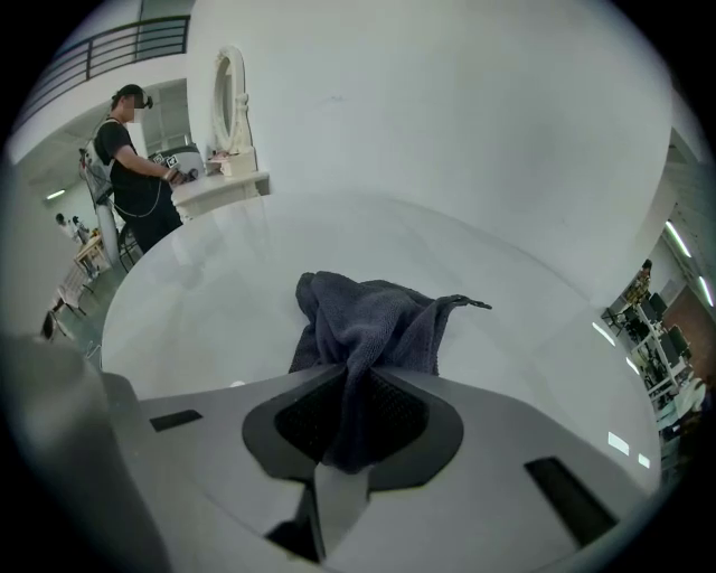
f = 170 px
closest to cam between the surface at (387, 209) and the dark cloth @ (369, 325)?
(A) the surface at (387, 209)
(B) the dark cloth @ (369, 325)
(B)
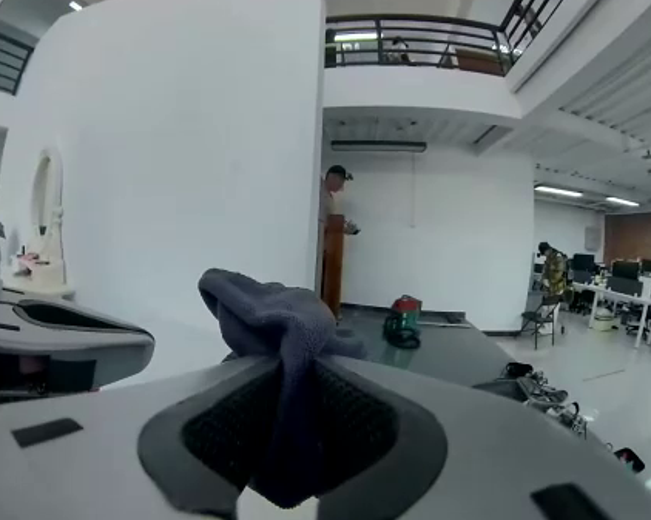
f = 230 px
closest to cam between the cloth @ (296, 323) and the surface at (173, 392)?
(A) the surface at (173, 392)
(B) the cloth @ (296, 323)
(A)
